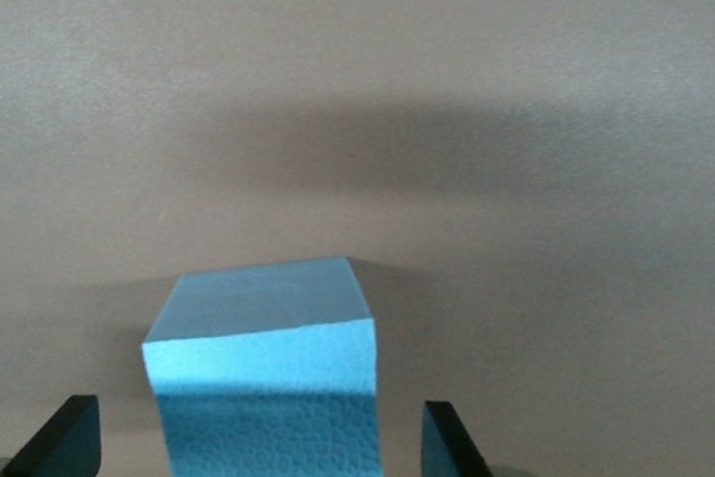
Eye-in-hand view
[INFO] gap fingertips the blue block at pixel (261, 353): 4.3 cm
